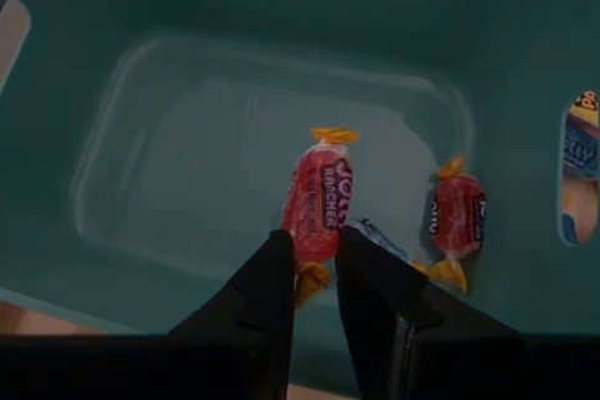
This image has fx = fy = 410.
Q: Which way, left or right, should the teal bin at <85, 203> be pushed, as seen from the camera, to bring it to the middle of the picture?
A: right
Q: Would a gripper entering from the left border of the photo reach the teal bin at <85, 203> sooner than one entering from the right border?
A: yes
